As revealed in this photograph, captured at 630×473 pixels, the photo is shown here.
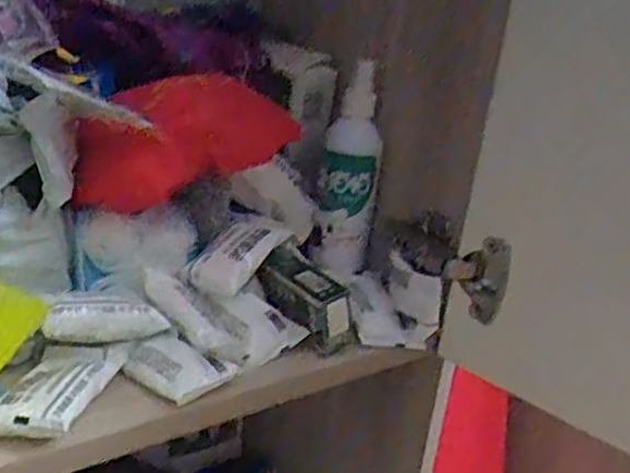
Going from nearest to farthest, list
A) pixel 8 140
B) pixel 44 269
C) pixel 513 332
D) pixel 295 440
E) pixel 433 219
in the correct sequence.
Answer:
pixel 8 140 → pixel 44 269 → pixel 513 332 → pixel 433 219 → pixel 295 440

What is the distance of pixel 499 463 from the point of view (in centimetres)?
111.6

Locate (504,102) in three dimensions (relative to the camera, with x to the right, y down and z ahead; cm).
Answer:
(12.5, -8.8, 48.7)

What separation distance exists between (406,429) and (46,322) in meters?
0.350

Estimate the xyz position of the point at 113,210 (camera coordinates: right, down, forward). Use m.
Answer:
(-0.133, -0.017, 0.478)

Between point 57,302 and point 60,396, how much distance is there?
0.063 m

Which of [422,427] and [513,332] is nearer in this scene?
[513,332]

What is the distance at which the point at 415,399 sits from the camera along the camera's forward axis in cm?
62.7

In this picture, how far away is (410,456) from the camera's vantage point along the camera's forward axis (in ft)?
2.150

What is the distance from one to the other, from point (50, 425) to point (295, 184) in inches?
11.92

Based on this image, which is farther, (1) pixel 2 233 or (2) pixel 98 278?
(2) pixel 98 278

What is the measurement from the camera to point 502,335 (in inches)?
21.05

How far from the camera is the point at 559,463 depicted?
3.446ft

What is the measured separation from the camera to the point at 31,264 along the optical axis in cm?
45.3

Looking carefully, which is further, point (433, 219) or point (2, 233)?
point (433, 219)

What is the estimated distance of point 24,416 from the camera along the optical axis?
370 millimetres

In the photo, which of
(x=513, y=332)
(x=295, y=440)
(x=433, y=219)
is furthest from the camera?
(x=295, y=440)

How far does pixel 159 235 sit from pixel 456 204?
0.223 meters

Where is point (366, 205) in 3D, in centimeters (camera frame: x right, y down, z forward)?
(4.2, -2.5, 59.6)

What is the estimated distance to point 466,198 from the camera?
21.42 inches

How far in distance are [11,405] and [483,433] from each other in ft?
2.835

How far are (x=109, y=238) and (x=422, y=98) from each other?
0.881ft

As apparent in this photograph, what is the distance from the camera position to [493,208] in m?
0.510
